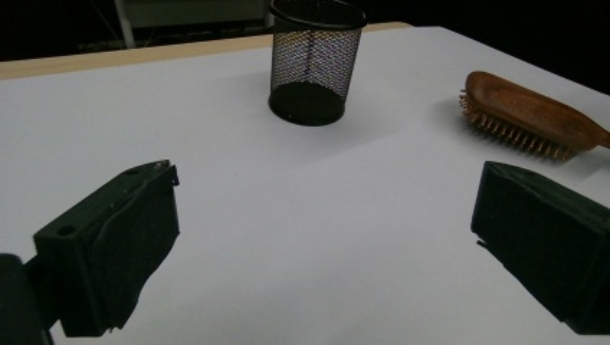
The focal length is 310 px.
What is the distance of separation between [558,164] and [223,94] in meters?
0.36

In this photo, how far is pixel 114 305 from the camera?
6.6 centimetres

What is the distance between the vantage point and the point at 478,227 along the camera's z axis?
91 mm

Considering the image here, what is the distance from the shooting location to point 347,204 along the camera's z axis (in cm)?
24.2

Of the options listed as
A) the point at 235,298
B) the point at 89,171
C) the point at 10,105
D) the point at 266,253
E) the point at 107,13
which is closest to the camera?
the point at 235,298

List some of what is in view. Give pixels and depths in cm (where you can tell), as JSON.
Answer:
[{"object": "mesh cup", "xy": [314, 65]}, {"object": "hairbrush", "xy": [528, 111], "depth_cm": 32.5}]

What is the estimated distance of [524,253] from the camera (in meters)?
0.07

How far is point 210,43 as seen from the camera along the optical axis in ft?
1.61

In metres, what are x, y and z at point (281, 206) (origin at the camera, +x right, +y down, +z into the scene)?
(-0.018, 0.025, 0.233)

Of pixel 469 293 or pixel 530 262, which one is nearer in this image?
pixel 530 262

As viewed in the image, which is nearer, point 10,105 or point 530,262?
point 530,262

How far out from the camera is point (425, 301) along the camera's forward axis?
0.622ft

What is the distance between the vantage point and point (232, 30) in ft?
6.80

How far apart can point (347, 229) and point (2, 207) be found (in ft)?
0.76

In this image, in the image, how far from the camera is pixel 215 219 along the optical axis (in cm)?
21.8

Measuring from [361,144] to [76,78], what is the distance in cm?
31.2

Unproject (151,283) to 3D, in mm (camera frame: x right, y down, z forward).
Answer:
(-88, 64, 179)

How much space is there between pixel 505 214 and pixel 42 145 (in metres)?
0.32
